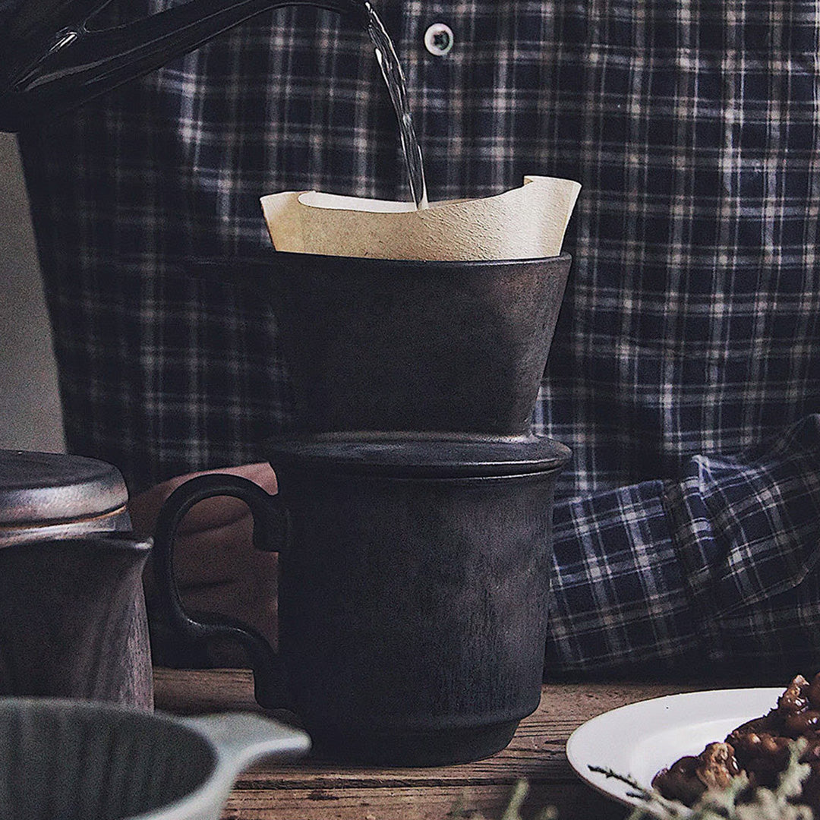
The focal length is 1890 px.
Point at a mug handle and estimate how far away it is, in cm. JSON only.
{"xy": [214, 621], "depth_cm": 59.2}
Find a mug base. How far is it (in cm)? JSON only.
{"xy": [410, 745], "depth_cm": 57.5}
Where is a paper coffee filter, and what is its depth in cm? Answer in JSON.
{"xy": [426, 228], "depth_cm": 57.7}
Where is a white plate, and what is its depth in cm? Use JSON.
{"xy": [660, 733], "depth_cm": 57.9}
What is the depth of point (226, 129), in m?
0.744
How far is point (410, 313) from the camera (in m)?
0.562
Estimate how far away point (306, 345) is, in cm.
57.6
